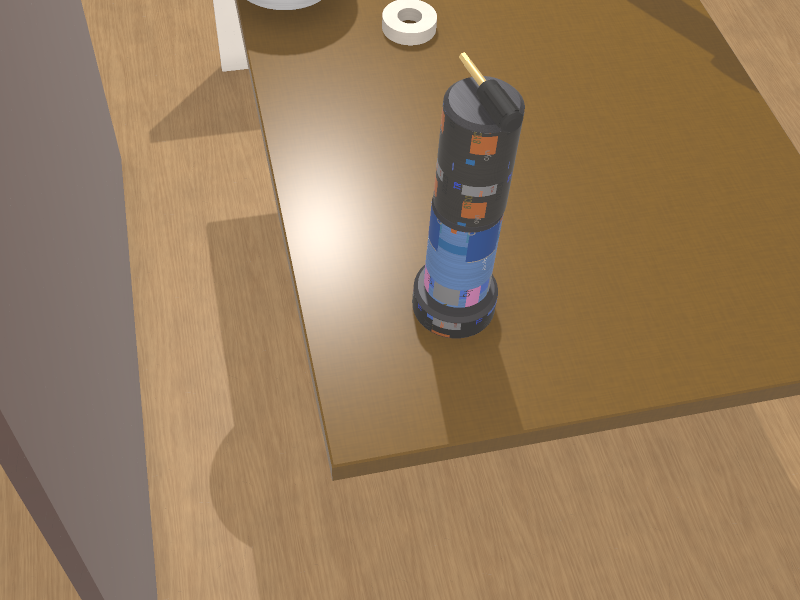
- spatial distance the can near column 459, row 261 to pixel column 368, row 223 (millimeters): 198
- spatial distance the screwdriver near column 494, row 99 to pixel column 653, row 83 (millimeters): 546
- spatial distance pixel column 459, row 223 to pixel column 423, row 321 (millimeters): 154
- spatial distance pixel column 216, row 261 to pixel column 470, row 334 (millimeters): 938
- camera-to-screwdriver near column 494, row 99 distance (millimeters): 765
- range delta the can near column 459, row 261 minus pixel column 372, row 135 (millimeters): -252
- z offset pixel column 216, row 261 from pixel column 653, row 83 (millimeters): 586
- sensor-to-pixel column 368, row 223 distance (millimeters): 1080
